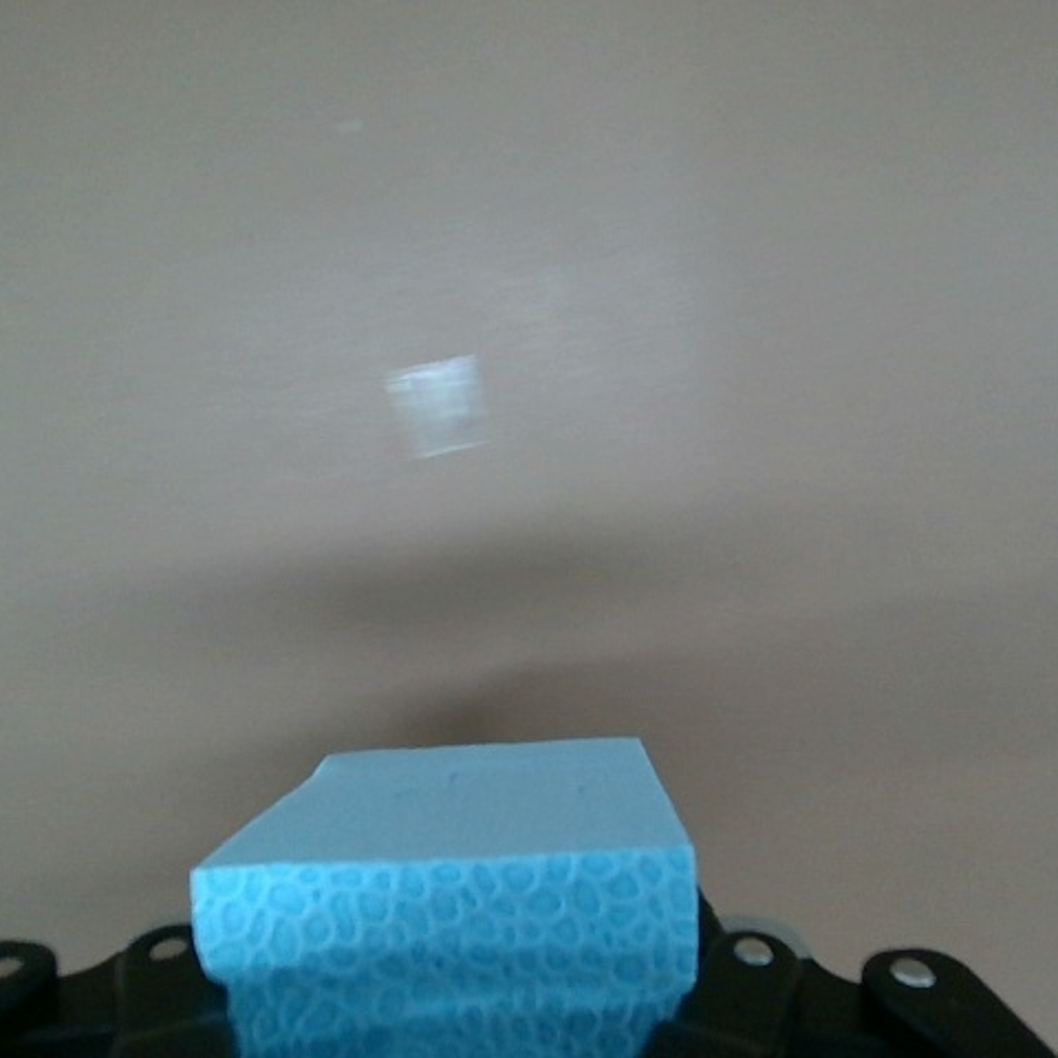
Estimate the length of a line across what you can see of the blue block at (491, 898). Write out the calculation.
True size ≈ 6.2 cm
Edge pixels: (192, 898), (695, 898)
Size in pixels = 695 - 192 = 503 px
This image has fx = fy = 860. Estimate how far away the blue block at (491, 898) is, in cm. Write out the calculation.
Depth = focal length · true size / size in pixels = 860 · 6.2 / 503 = 10.6 cm
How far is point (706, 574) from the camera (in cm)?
29.3
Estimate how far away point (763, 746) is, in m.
0.30
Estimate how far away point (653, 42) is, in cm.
26.9
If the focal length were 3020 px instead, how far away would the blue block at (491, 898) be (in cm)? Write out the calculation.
Depth = focal length · true size / size in pixels = 3020 · 6.2 / 503 = 37.2 cm
